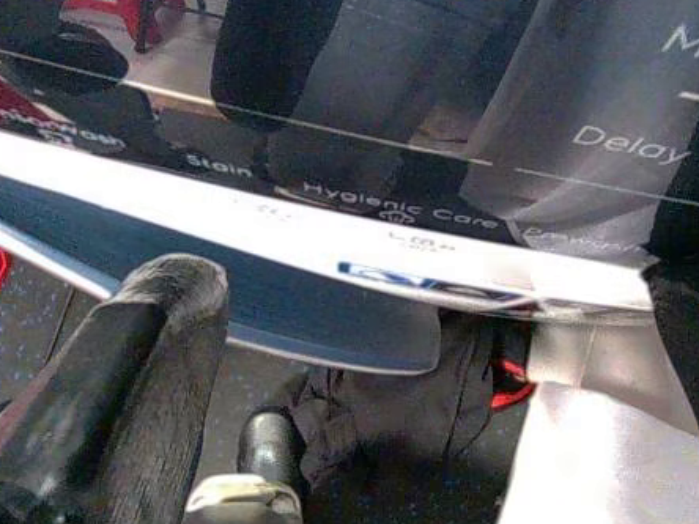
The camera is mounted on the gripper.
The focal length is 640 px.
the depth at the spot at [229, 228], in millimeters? 143 millimeters
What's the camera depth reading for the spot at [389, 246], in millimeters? 116 millimeters
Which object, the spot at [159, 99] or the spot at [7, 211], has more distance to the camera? the spot at [7, 211]
